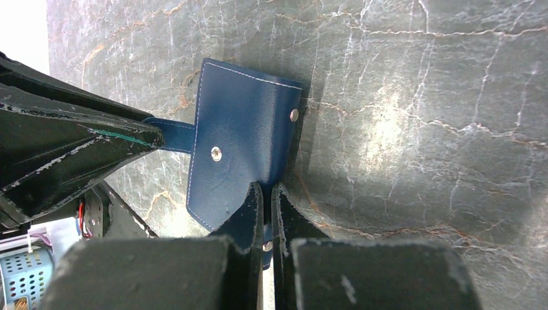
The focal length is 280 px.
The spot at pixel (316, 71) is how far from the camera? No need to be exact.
14 cm.
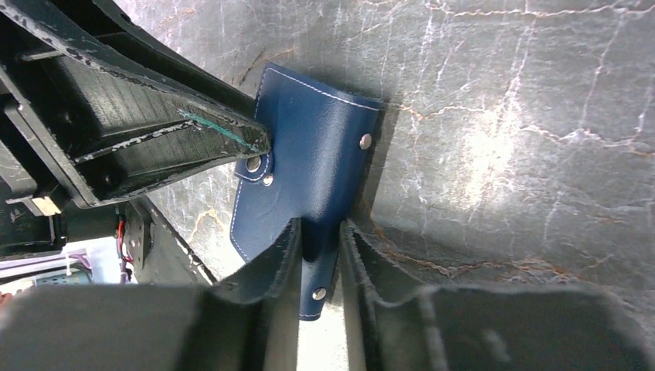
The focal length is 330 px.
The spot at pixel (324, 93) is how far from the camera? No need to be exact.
13 cm.
